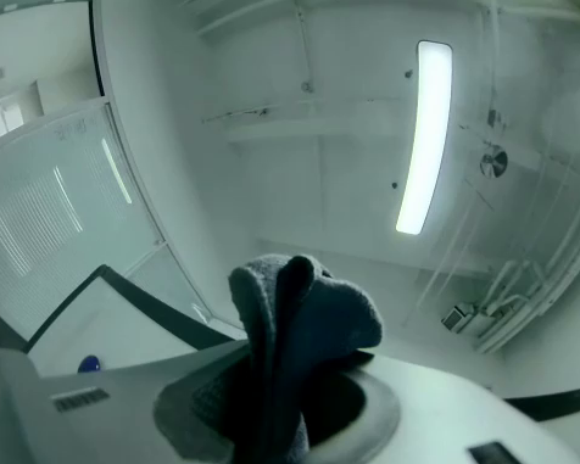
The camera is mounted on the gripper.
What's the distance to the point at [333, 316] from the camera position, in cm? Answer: That's 8.0 cm.
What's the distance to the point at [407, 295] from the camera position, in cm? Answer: Looks like 205.8 cm.
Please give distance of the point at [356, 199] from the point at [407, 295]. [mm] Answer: roughly 1384 mm
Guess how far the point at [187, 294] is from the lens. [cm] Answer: 177.5 cm or so.
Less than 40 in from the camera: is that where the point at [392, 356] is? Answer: no
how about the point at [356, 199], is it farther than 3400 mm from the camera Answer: no
